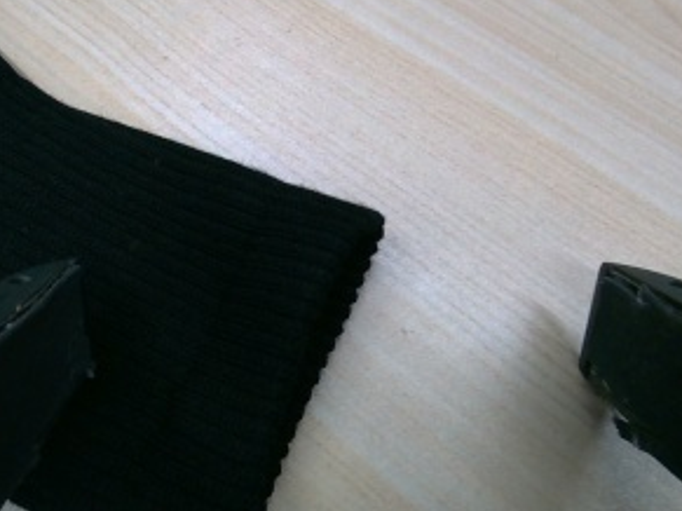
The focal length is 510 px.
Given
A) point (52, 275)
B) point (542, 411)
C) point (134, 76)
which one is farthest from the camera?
point (134, 76)

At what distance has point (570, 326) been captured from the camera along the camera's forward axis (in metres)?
0.107

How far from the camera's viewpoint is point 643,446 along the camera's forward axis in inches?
3.12

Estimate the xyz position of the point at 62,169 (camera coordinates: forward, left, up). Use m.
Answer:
(0.093, 0.054, 0.017)

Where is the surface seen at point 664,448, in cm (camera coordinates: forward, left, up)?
(7.6, -4.4, -2.7)

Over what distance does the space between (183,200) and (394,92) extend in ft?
0.197

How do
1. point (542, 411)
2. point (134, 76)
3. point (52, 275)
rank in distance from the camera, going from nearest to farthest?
point (52, 275), point (542, 411), point (134, 76)

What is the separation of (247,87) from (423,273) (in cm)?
6.1

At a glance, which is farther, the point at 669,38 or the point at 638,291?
the point at 669,38

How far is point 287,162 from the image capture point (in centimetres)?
11.5

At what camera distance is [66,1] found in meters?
0.128

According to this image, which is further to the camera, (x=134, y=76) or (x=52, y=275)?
(x=134, y=76)

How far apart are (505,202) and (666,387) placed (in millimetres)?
52

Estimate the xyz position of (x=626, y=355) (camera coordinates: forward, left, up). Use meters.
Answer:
(0.081, -0.043, -0.015)

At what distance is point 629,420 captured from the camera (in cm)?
8.1

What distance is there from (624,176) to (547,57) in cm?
3.6

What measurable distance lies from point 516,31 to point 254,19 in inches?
2.67

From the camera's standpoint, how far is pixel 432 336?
10.3cm

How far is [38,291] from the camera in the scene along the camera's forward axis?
68mm

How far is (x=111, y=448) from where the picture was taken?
3.01 inches

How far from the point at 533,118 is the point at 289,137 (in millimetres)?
58

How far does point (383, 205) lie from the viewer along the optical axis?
0.113 meters

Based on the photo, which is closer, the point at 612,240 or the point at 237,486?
the point at 237,486
